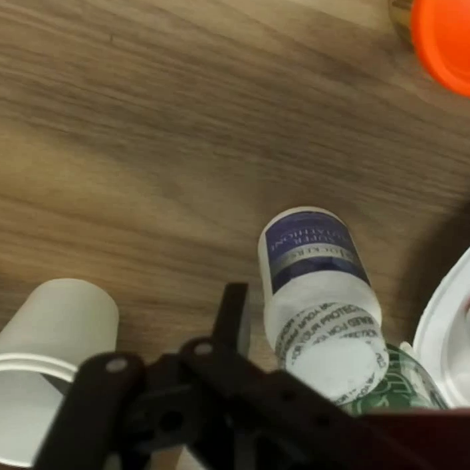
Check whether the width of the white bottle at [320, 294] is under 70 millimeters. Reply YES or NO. YES.
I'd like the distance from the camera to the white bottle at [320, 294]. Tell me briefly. Depth: 175 millimeters.
